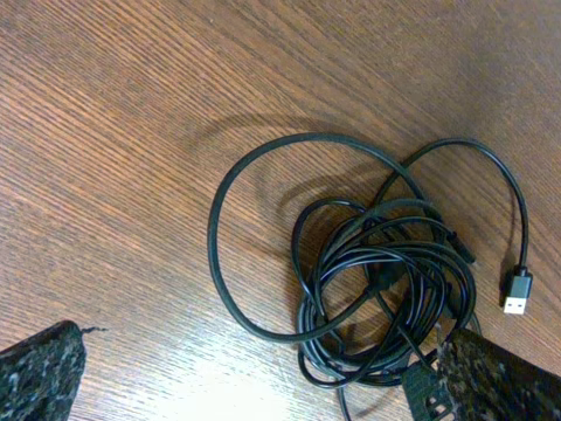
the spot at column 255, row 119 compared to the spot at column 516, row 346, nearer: the spot at column 255, row 119
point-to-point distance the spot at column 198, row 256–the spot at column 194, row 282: 13 mm
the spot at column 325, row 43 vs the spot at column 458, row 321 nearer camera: the spot at column 325, row 43
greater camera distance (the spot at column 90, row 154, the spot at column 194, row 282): the spot at column 194, row 282
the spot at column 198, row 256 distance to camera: 182 mm
